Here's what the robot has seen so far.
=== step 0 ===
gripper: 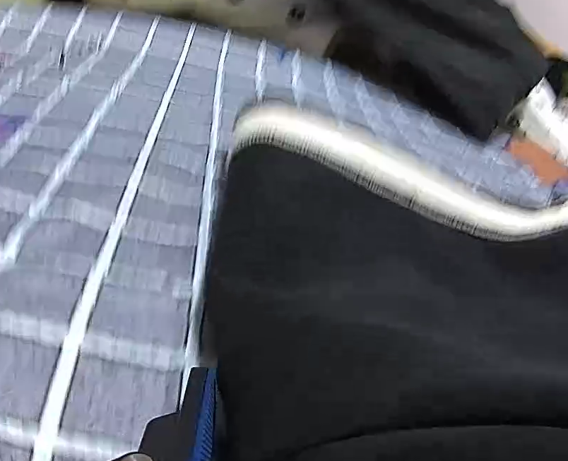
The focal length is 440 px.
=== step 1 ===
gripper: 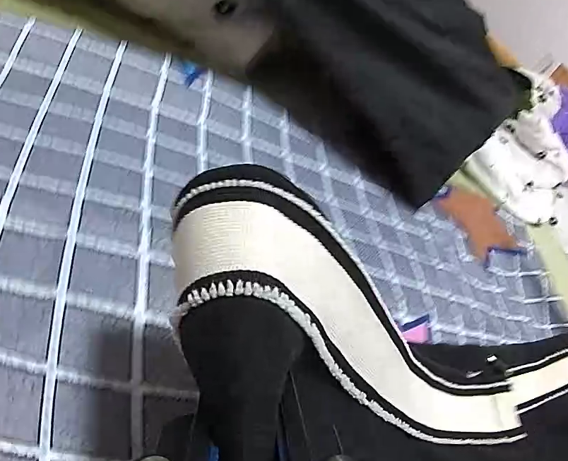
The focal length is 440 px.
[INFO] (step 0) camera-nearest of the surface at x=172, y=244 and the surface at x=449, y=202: The surface at x=172, y=244
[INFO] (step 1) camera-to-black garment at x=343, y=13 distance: 38.5 centimetres
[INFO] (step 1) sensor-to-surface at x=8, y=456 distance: 12.5 centimetres
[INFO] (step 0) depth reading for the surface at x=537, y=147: 61.9 centimetres
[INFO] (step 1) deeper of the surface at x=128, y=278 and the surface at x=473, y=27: The surface at x=473, y=27
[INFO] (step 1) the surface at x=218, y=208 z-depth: 14.5 centimetres
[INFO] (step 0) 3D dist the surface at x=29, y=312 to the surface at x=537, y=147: 72.3 centimetres
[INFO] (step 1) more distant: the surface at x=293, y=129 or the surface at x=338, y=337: The surface at x=293, y=129
